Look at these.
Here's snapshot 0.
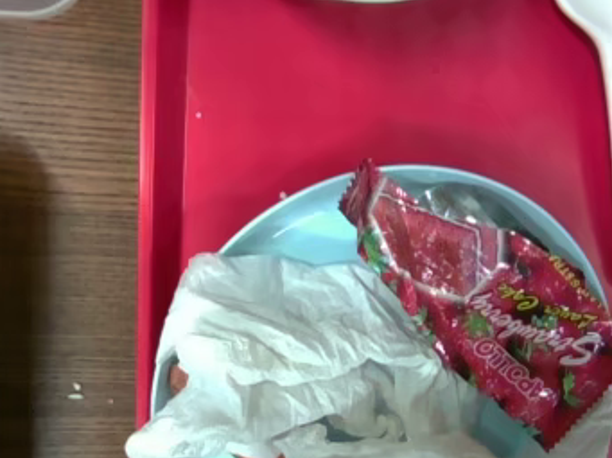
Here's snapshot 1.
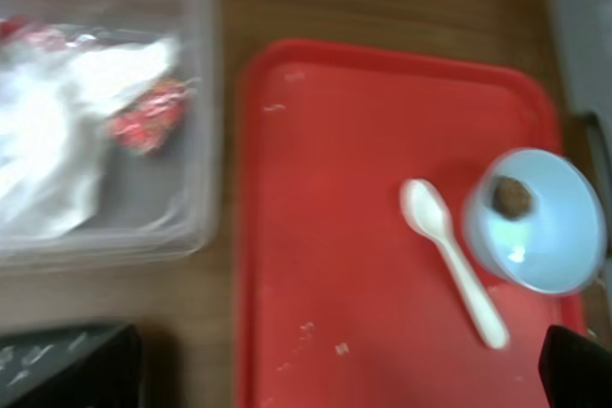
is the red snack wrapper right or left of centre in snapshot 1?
left
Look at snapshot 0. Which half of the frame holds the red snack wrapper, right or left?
right
